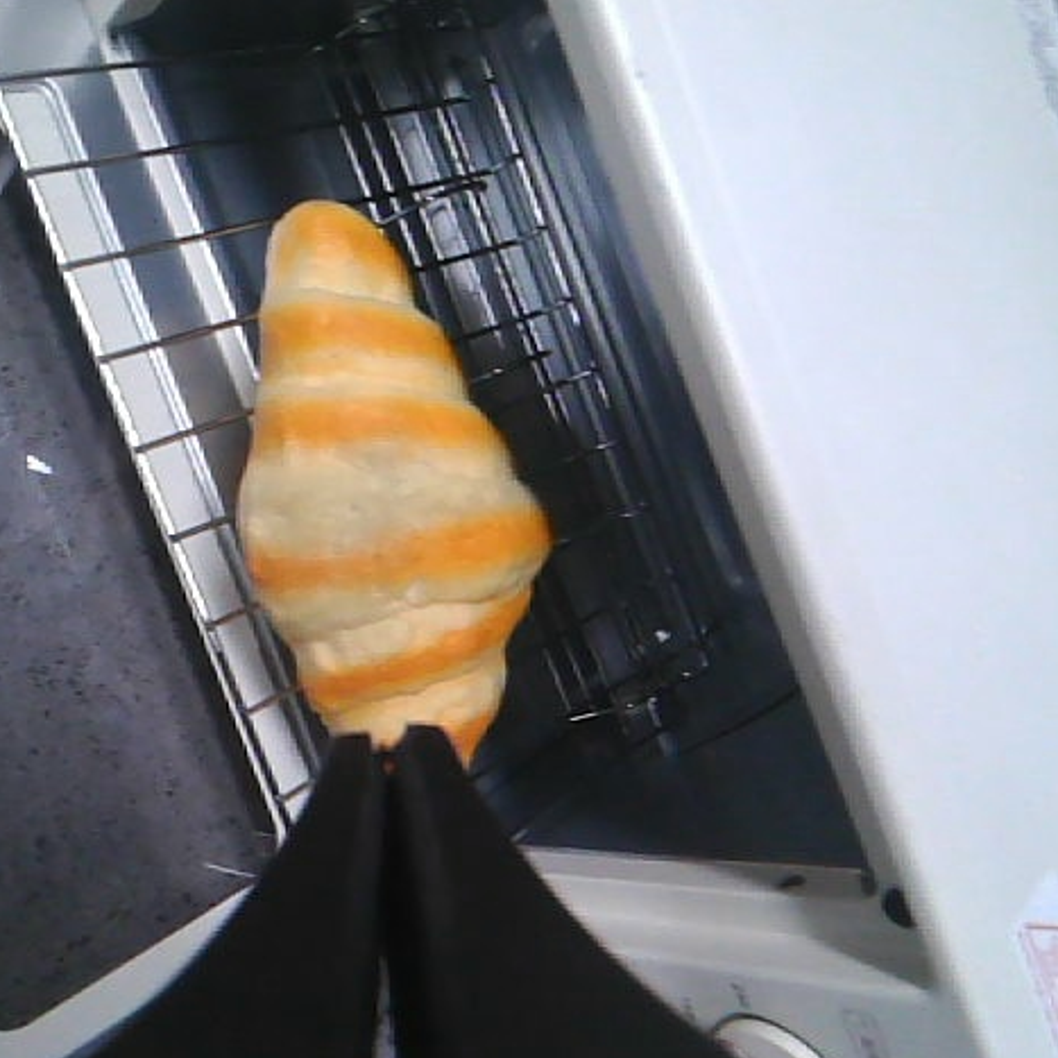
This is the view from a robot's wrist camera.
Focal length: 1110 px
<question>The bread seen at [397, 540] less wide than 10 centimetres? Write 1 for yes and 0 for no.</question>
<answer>1</answer>
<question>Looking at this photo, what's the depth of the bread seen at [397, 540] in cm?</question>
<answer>25.0</answer>
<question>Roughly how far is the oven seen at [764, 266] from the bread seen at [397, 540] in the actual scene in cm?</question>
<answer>9.5</answer>
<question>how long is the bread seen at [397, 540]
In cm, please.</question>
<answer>12.5</answer>
